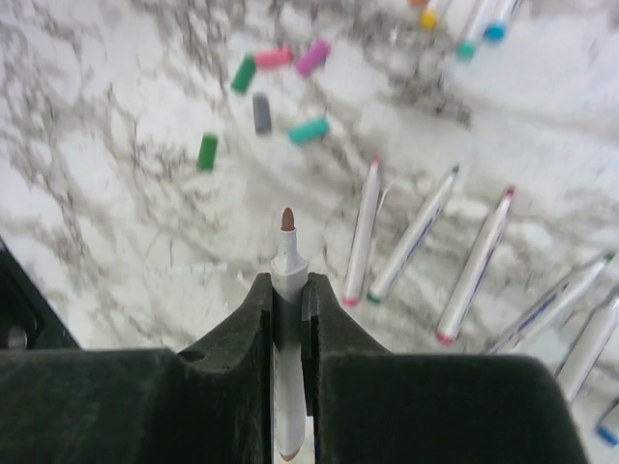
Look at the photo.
How far is the surface at <582, 422> from me, looking through this camera?
a) 2.185 m
b) 0.231 m
c) 0.489 m
d) 1.033 m
b)
Looking at this photo, what's the depth of the surface at <1, 312>?
a) 1.893 m
b) 0.408 m
c) 4.079 m
d) 0.878 m
b)
Give me the range from the camera to the surface at <33, 164>.
a) 0.412 m
b) 0.650 m
a)
How far is the surface at <477, 298> from me, looking through this camera?
a) 0.257 m
b) 0.563 m
a)
